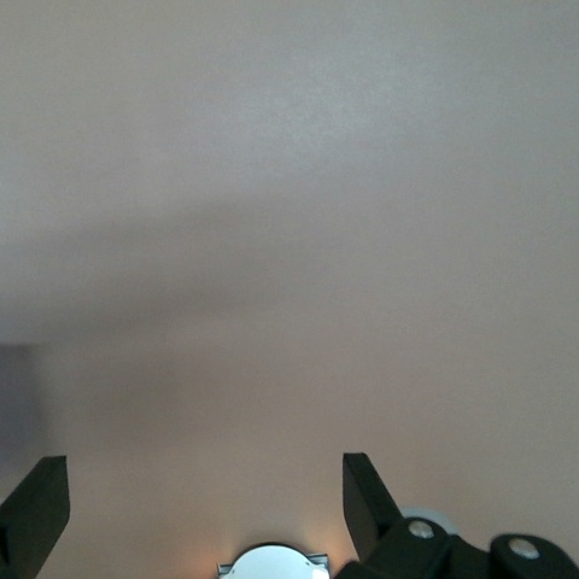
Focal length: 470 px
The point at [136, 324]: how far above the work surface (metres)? It's 0.000 m up.
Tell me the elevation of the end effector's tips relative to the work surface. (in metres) I'd estimate 0.492 m.
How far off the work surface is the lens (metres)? The camera is at 0.633 m.
